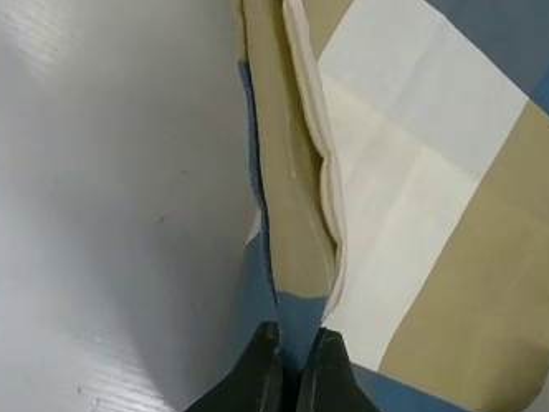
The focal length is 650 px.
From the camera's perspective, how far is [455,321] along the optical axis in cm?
42.2

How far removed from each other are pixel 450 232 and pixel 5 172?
0.25m

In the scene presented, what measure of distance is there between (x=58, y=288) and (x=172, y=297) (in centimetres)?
5.6

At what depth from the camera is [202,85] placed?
1.044 feet

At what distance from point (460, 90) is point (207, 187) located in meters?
0.16

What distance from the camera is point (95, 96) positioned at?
301 millimetres

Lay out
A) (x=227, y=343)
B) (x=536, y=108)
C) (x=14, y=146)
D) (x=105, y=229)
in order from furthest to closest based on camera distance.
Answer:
(x=536, y=108)
(x=227, y=343)
(x=105, y=229)
(x=14, y=146)

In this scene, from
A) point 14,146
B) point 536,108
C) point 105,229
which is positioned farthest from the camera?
point 536,108

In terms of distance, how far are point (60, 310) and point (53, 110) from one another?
3.74 inches

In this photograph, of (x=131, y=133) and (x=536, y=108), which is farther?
(x=536, y=108)

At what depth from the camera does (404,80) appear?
0.36 metres

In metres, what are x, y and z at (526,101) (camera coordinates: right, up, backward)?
(0.155, 0.064, -0.396)

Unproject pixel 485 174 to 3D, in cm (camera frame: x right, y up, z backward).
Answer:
(13.1, 1.9, -39.9)

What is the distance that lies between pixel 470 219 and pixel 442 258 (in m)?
0.03

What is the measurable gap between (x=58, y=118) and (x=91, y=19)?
4.5cm

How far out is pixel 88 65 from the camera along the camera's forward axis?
0.30 meters

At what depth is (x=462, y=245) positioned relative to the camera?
0.41 m

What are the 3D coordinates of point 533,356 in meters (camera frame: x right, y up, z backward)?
(0.192, -0.111, -0.462)

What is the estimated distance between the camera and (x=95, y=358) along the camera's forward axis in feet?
1.09

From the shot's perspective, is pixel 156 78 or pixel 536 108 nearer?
pixel 156 78

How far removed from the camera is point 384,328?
400mm

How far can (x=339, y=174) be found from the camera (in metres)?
0.36

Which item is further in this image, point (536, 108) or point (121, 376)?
point (536, 108)
